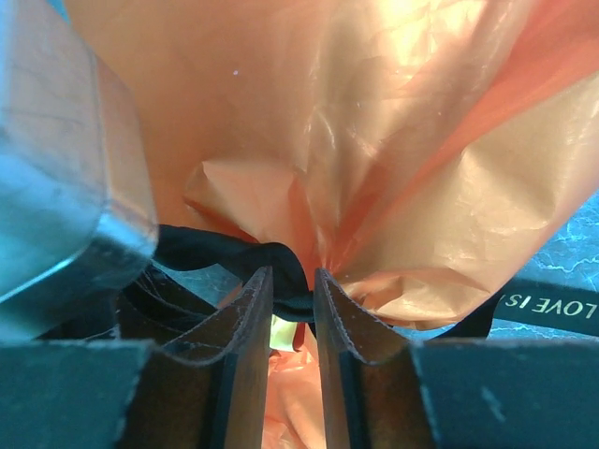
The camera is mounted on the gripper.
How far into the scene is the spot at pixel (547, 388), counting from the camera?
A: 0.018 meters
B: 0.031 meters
B
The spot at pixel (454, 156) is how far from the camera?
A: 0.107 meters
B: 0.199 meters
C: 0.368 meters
A
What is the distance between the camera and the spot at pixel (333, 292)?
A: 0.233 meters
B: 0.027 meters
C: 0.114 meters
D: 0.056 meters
C
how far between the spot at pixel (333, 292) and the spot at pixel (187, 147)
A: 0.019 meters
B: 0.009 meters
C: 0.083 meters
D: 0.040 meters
C
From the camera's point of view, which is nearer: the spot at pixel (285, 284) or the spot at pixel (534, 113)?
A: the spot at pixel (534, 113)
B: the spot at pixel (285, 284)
A
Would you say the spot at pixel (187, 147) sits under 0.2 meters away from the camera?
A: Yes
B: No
A
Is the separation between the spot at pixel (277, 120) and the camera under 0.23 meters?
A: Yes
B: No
A
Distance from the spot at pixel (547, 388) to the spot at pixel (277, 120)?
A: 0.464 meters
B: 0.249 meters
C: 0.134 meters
C
